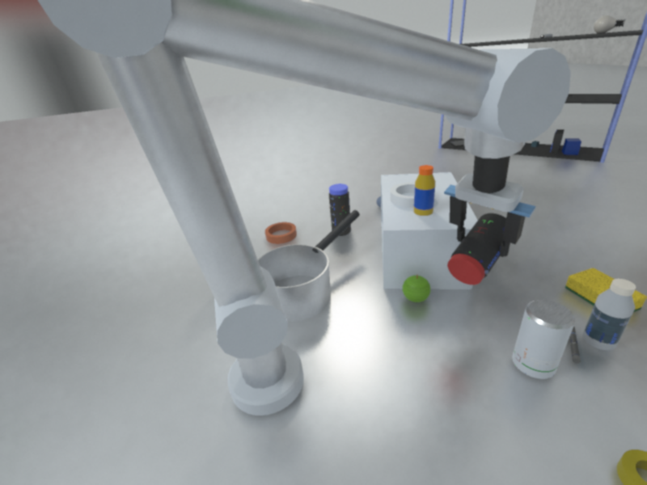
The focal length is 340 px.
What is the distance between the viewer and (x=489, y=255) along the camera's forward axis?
1.907ft

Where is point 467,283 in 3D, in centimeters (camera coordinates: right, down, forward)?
(25.6, 7.2, 60.6)

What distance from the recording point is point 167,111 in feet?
1.11

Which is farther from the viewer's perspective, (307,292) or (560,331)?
(307,292)

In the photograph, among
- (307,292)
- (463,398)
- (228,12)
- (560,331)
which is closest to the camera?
(228,12)

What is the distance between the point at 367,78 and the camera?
0.36 meters

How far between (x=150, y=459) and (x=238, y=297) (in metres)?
0.29

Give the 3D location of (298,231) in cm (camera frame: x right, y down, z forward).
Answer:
(-8.2, -3.5, 109.5)

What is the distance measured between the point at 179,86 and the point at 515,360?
645 millimetres

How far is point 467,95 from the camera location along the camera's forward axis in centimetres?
38.8

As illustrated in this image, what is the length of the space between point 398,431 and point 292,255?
18.07 inches

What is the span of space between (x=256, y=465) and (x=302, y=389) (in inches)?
5.33

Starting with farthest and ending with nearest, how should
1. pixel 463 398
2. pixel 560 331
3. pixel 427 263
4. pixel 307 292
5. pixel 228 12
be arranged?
pixel 427 263
pixel 307 292
pixel 463 398
pixel 560 331
pixel 228 12

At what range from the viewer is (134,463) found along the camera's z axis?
0.51 metres

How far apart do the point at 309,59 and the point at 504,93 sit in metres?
0.21

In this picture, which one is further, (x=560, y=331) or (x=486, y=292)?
(x=486, y=292)

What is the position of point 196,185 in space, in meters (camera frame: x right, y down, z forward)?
(-0.140, -0.063, 0.379)

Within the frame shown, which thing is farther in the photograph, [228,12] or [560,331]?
[560,331]

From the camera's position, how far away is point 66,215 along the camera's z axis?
1.39 metres

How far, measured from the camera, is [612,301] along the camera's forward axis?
57.0 centimetres

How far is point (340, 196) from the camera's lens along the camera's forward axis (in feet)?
3.20

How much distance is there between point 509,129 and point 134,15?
39.4 cm

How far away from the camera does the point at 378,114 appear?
2.58m
